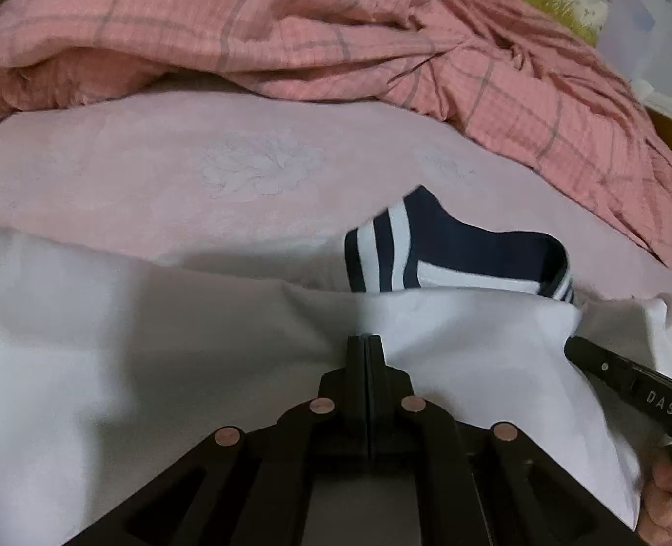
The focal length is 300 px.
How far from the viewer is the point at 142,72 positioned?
192mm

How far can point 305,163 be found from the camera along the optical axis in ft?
0.595

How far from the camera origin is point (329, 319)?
0.127m

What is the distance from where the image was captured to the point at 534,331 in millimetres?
126

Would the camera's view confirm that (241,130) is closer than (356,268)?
No

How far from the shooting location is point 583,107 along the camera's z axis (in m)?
0.277

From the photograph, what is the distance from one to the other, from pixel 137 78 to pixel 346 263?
0.909 ft

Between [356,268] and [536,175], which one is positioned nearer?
[356,268]

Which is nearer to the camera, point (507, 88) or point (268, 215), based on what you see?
point (268, 215)

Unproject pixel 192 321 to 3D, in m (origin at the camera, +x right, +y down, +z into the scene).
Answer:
(-0.060, 0.020, 0.114)

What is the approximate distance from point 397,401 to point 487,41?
57.5cm

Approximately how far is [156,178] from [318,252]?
0.105 meters

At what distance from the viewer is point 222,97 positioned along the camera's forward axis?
221 mm

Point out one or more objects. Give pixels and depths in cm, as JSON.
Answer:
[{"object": "crumpled pink checked quilt", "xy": [306, 31], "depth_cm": 20.9}, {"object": "large white garment", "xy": [160, 343], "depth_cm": 10.5}, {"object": "pale pink bed sheet", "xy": [209, 163], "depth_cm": 16.1}]

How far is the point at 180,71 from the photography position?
0.223 metres

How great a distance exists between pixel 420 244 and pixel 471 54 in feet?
1.042

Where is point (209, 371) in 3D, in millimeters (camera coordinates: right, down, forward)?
(-49, 38, 105)

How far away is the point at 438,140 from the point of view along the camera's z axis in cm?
26.3
